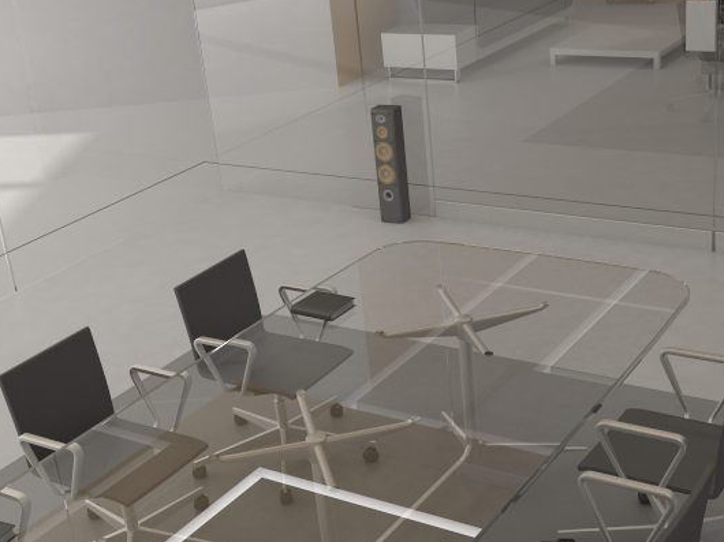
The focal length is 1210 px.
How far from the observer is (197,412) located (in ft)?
12.5

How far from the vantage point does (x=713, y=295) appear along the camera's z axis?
5.95 meters

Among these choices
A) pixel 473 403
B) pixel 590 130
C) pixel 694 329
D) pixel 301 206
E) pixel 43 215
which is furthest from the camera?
pixel 301 206

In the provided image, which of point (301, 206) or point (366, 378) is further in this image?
point (301, 206)

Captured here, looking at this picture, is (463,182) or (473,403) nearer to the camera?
(473,403)

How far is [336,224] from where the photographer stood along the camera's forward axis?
24.5ft

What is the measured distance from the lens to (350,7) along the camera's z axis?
7189mm

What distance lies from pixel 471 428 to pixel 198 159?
4925 millimetres

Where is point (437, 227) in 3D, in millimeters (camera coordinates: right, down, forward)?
(452, -260, 7235)

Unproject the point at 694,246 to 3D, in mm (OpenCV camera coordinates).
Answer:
(1781, -131, 6505)

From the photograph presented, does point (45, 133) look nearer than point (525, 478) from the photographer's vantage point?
No

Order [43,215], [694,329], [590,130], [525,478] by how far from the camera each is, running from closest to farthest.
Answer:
[525,478]
[694,329]
[590,130]
[43,215]

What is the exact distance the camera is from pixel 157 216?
7842mm

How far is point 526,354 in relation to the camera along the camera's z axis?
13.0ft

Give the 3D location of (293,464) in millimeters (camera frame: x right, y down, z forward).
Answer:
(-197, 555, 3450)

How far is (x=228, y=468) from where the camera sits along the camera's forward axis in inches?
136

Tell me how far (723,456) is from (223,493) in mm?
1460

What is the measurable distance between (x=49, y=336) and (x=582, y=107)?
3089 mm

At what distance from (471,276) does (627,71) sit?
89.5 inches

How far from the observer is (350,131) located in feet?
24.7

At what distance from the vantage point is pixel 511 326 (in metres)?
4.16

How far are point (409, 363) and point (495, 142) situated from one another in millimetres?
3227

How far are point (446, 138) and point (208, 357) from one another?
131 inches
